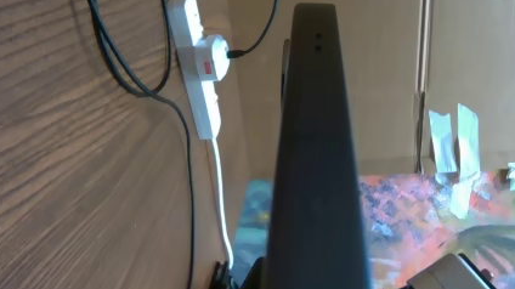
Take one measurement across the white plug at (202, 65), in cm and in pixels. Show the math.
True size ~ 6.1 cm
Endpoints: (183, 70), (227, 59)
Size in the image = sqrt((227 - 183)**2 + (70 - 59)**2) = 45 px
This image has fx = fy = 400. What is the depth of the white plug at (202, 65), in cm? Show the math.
Distance from the camera = focal length * true size / size in the image = 400 * 6.1 / 45 = 54.2 cm
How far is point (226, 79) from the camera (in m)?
0.822
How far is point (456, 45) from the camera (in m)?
0.923
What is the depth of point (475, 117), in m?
1.002
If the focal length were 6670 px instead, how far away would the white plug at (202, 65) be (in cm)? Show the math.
Distance from the camera = focal length * true size / size in the image = 6670 * 6.1 / 45 = 904.2 cm
